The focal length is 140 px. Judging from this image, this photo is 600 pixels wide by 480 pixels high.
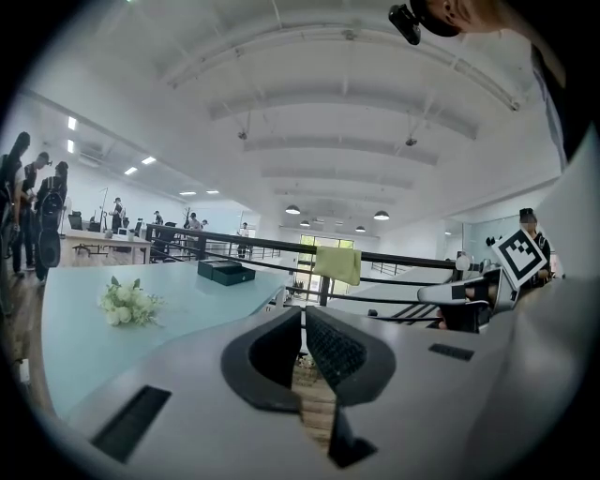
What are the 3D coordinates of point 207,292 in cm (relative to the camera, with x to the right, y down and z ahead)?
(-38.2, 22.0, 50.7)

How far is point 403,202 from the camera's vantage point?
481.6 centimetres

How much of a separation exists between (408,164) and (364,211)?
10.624ft

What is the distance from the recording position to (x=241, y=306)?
1.551ft

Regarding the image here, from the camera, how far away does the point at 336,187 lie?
16.488 ft

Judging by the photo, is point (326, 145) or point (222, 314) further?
point (326, 145)

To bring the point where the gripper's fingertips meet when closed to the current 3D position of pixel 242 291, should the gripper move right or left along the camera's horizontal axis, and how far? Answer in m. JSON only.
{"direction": "left", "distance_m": 0.279}

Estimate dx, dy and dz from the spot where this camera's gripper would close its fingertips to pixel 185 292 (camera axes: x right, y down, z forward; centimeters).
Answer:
(-45.9, 15.6, 33.9)

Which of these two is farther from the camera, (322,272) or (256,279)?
(322,272)

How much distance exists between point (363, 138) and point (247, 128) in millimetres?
2576

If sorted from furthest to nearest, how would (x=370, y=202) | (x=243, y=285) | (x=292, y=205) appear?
1. (x=370, y=202)
2. (x=292, y=205)
3. (x=243, y=285)

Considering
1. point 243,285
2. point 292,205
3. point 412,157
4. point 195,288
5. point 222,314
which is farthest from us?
point 292,205

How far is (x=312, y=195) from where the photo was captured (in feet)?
18.433

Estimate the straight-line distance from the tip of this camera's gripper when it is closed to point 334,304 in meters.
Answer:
2.620

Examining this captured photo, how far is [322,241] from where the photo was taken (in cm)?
699.0

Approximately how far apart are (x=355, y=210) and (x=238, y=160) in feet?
17.185

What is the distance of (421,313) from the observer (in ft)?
7.192

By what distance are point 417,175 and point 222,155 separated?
18.022ft

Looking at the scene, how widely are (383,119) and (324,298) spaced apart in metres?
3.407

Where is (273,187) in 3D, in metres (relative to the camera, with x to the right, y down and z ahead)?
(-1.121, -2.182, 5.704)

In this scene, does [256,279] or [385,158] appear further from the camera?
[385,158]

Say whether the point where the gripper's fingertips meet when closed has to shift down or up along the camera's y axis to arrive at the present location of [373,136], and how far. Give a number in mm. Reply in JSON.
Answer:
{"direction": "up", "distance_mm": 2450}

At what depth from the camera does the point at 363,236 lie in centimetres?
667.6

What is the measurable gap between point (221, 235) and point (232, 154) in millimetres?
3133

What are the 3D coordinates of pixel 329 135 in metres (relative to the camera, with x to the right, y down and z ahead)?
(0.709, -2.514, 2.927)

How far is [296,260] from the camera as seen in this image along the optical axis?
7.288 m

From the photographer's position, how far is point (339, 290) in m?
6.634
